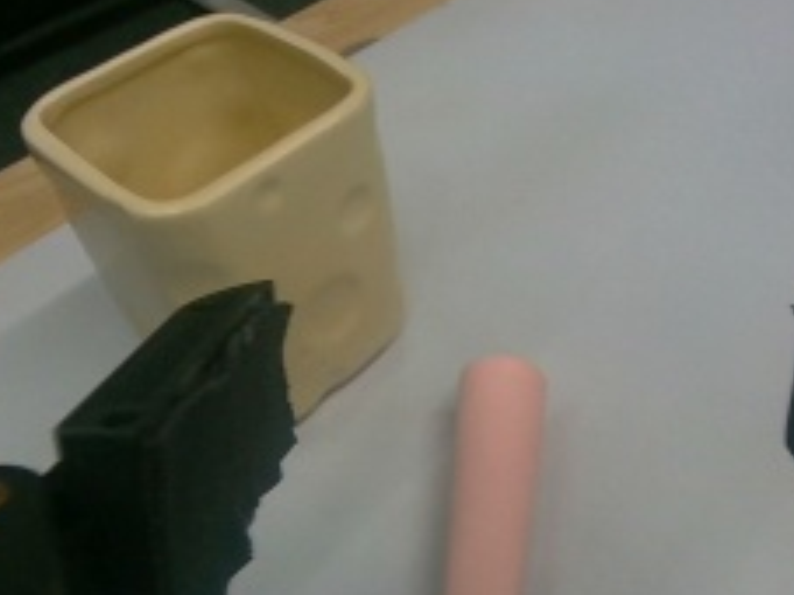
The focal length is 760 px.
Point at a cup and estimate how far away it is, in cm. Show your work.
Pixel: (204, 145)
Edge pixels: (157, 39), (345, 379)
Apparent size = √((345 - 157)² + (379 - 39)²) = 389 px
Physical size ≈ 12.9 cm
Depth = focal length × physical size / apparent size = 760 × 12.9 / 389 = 25.2 cm
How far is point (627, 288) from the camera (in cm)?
31.2
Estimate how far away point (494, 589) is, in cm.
21.3
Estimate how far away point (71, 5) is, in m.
1.794
